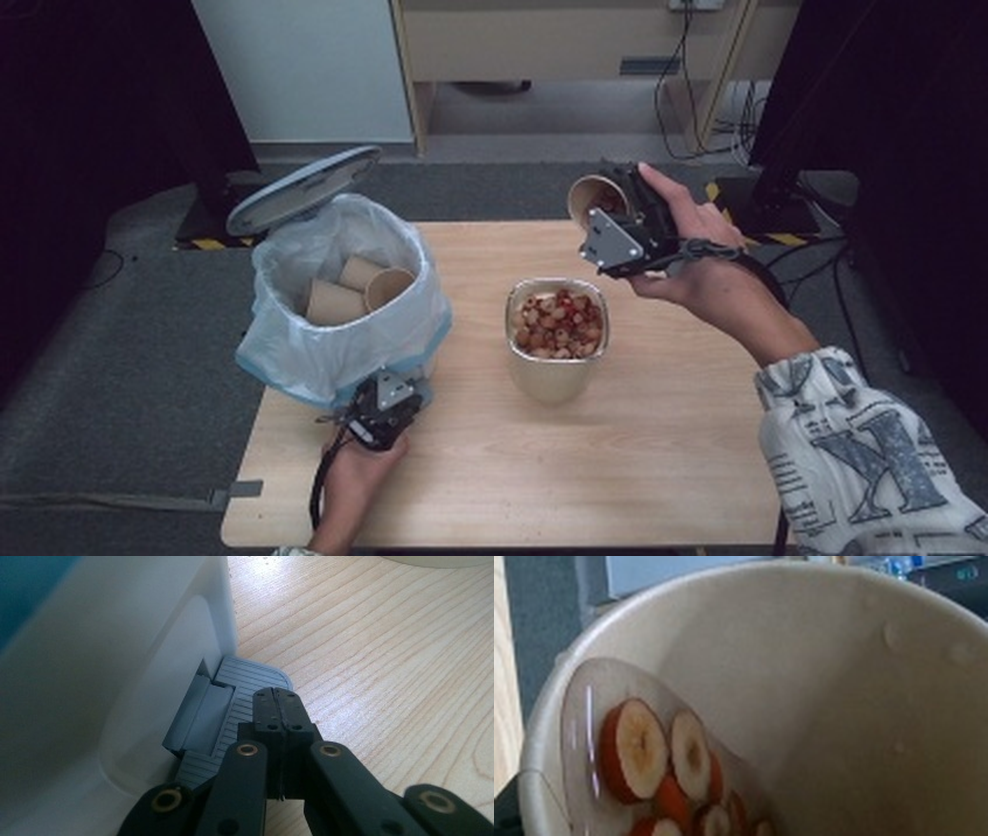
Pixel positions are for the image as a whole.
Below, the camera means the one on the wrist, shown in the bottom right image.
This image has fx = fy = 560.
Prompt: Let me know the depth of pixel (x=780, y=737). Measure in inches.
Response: 5.0 inches

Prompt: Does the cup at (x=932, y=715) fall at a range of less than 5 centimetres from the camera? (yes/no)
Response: No

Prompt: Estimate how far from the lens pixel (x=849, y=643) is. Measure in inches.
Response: 4.2 inches

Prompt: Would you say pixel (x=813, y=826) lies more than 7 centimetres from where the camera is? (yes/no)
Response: Yes

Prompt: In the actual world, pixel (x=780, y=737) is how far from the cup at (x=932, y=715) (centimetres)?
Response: 3.8 centimetres

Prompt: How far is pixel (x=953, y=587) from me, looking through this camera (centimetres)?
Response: 171.2 centimetres

